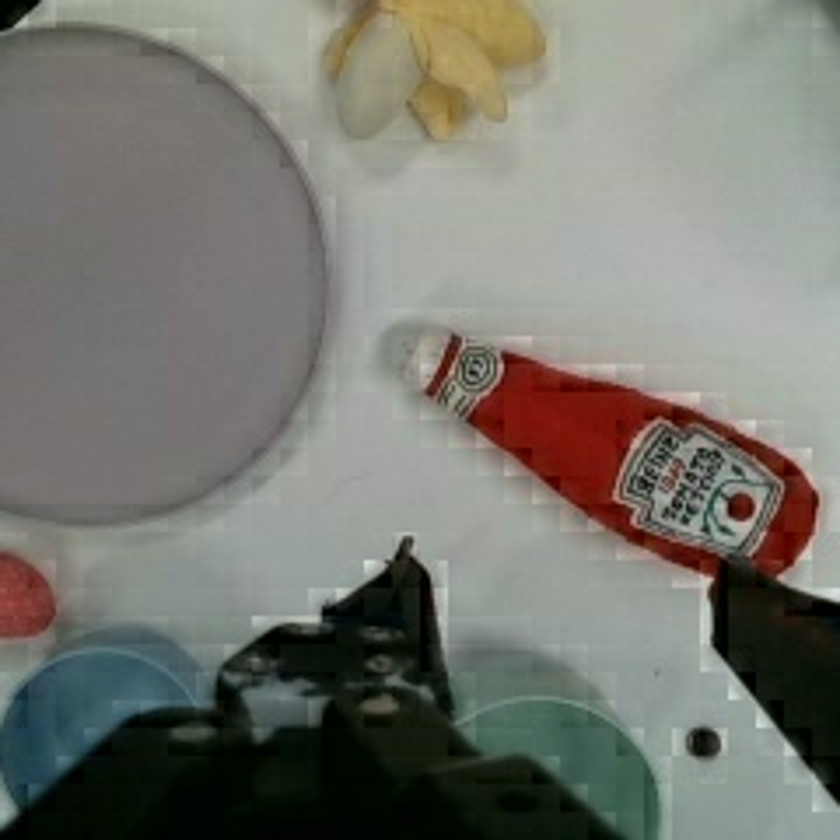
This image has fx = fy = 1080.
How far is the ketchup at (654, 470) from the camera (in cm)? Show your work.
Physical size ≈ 20.5 cm
Endpoints: (442, 364), (805, 546)
Size in the image = √((805 - 442)² + (546 - 364)²) = 406 px
Distance from the camera = focal length · physical size / size in the image = 1080 · 20.5 / 406 = 54.5 cm
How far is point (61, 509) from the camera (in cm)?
55.7
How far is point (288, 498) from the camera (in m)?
0.569
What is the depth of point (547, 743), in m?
0.567
